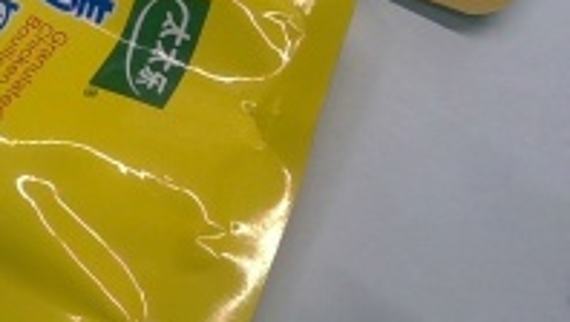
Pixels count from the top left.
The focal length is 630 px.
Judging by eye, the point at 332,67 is 15.8cm from the camera.
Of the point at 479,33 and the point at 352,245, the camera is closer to the point at 352,245.
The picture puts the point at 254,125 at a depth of 14.5cm.
